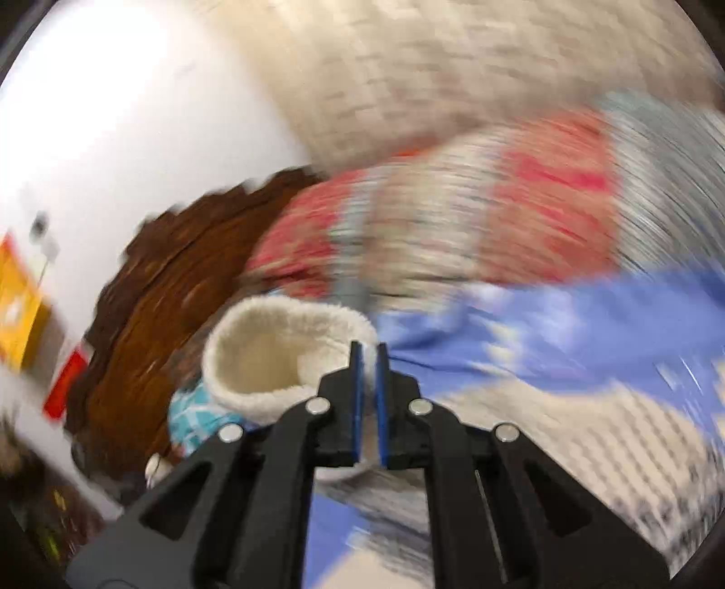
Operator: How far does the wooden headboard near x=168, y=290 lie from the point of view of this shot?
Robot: approx. 862 millimetres
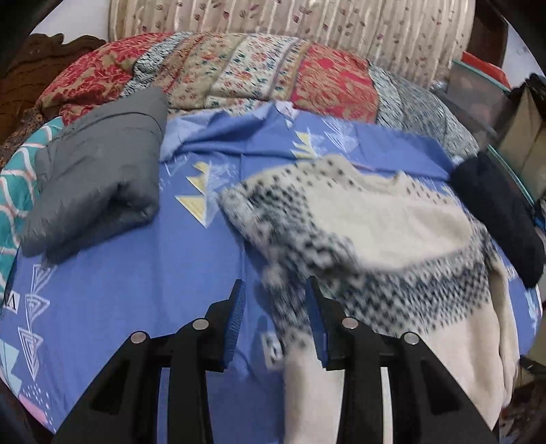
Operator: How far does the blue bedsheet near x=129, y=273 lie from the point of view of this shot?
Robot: approx. 207 millimetres
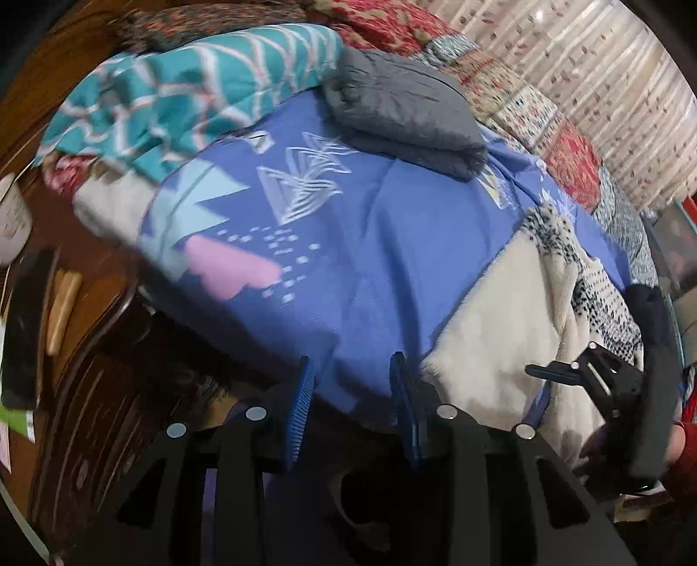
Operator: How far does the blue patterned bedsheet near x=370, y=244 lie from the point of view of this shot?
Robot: approx. 242 millimetres
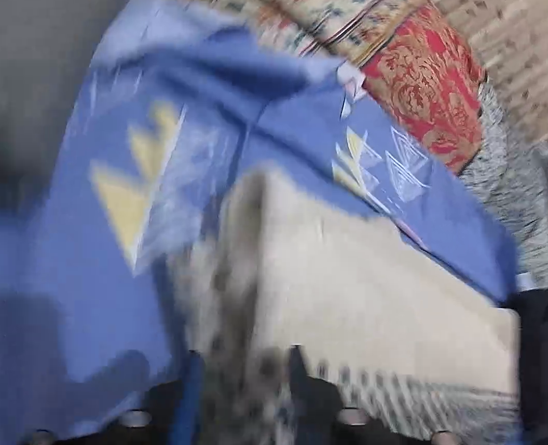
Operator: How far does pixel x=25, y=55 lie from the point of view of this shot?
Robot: approx. 104 millimetres
